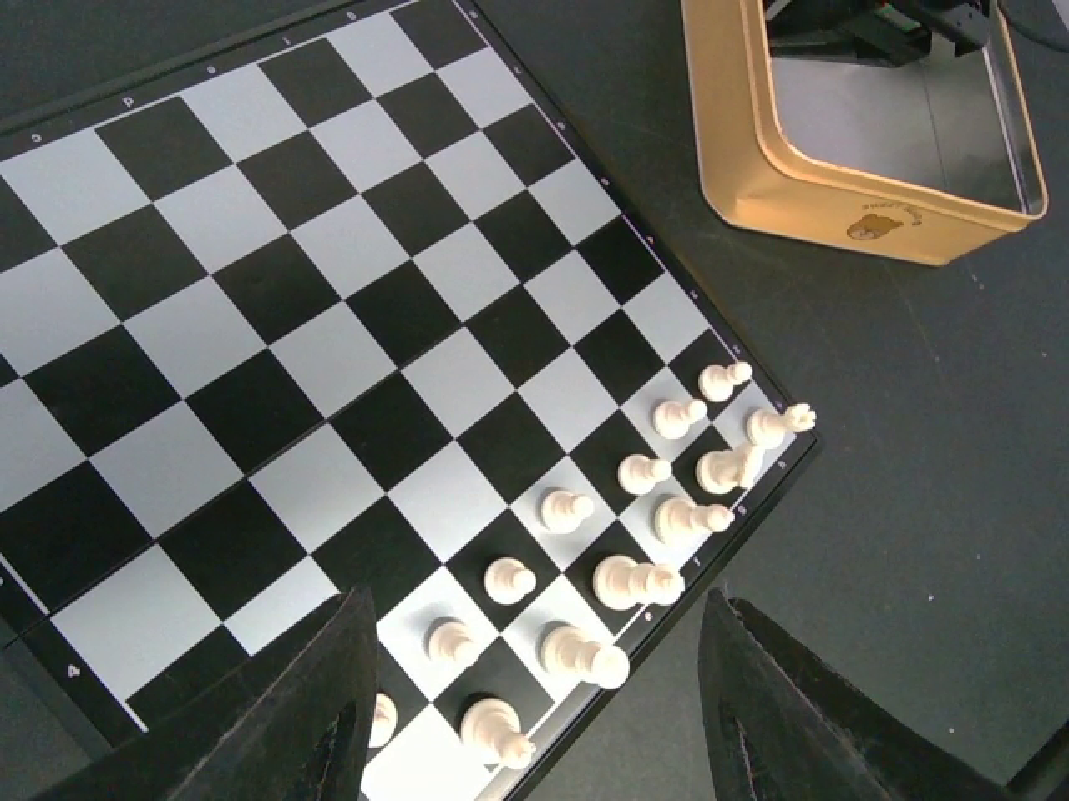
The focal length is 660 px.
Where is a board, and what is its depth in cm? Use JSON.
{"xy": [303, 334], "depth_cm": 22.8}
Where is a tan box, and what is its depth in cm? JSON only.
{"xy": [785, 201], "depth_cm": 30.7}
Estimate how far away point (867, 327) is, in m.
0.35
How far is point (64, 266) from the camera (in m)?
0.21
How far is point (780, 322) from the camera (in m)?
0.33
